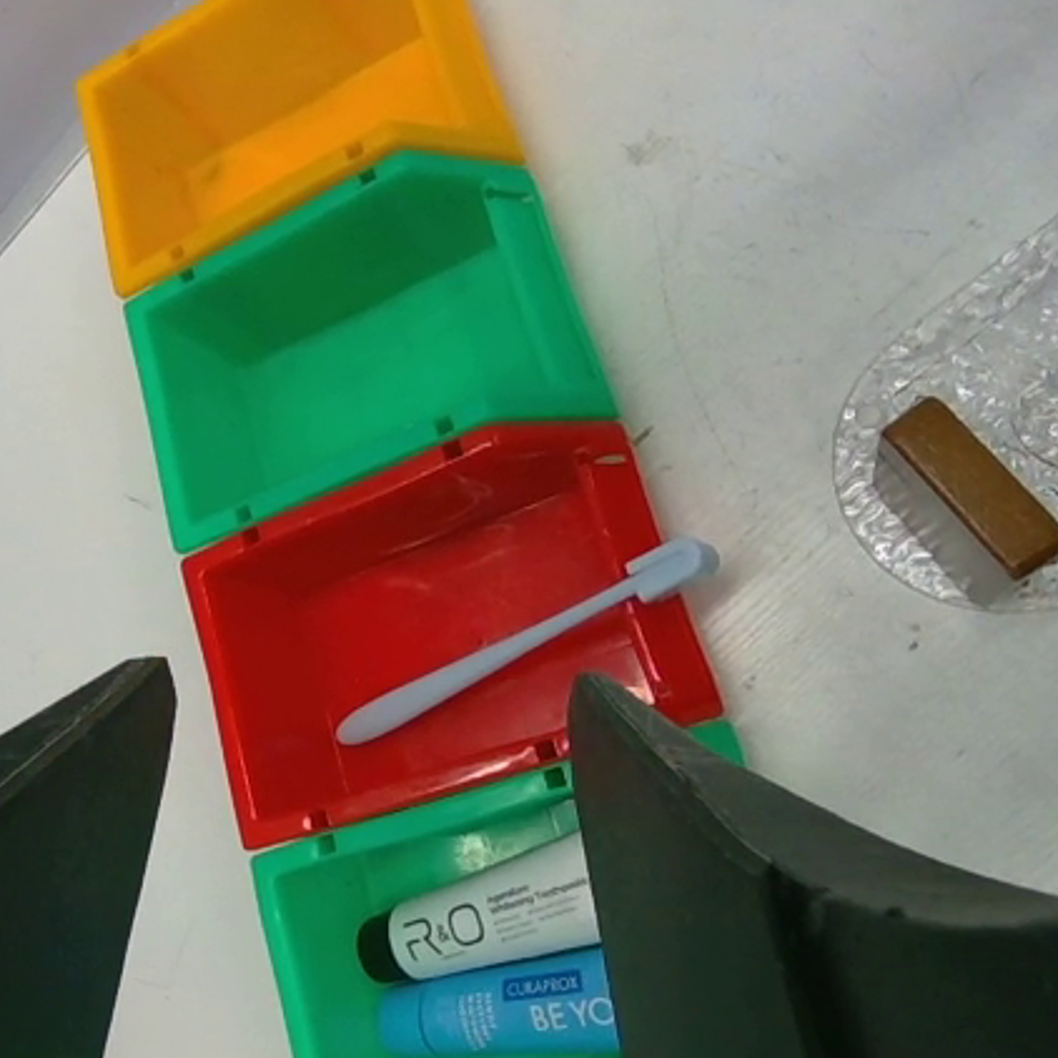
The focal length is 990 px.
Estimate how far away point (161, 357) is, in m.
0.425
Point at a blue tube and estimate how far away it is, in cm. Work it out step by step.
Pixel: (530, 1006)
Opposite edges: (490, 969), (501, 1051)
Apparent size = √((501 − 490)² + (1051 − 969)²) = 83 px
True size ≈ 2.9 cm
Distance = focal length × true size / apparent size = 990 × 2.9 / 83 = 34.6 cm
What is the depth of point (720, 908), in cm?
7.8
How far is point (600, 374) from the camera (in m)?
0.392
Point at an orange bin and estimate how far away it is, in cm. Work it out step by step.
Pixel: (312, 71)
Opposite edges: (95, 164), (477, 34)
Apparent size = √((477 − 95)² + (164 − 34)²) = 404 px
True size ≈ 18.0 cm
Distance = focal length × true size / apparent size = 990 × 18.0 / 404 = 44.1 cm
